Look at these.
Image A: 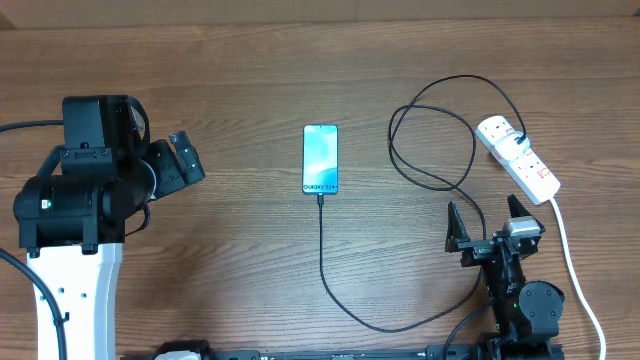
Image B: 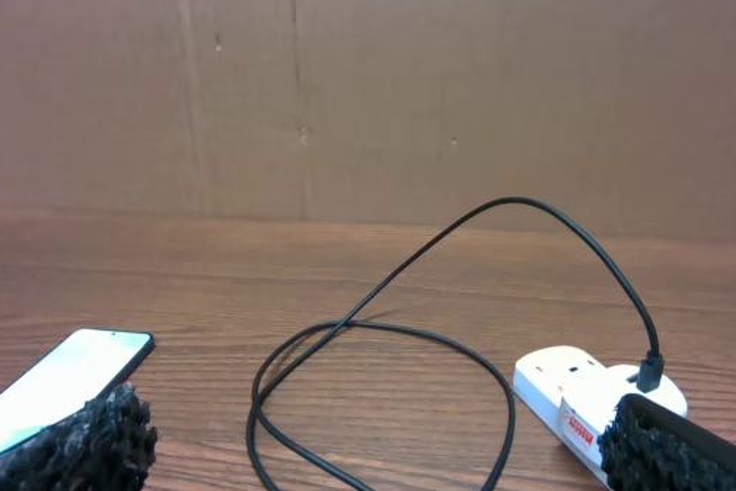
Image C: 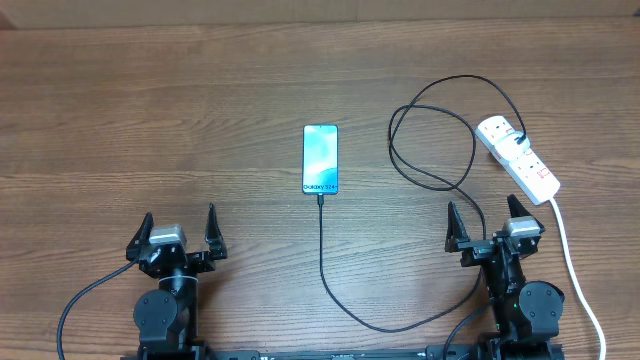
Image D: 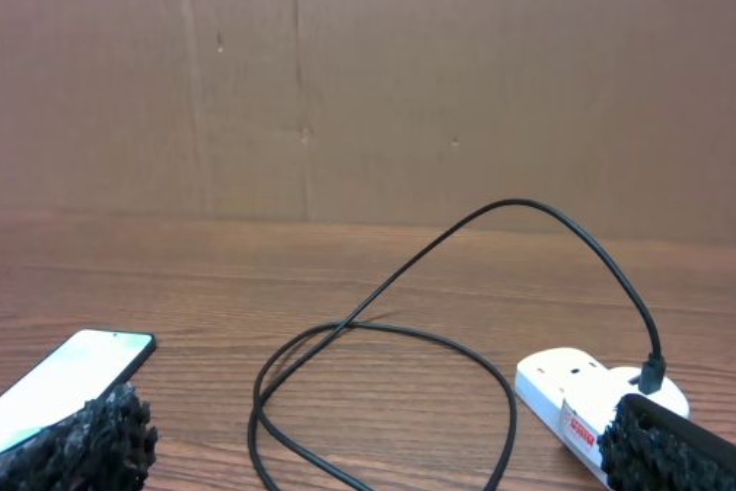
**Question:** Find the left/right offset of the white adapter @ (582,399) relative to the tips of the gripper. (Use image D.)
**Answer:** 11.7 centimetres to the right

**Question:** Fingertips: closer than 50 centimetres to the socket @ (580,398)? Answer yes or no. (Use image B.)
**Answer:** Yes

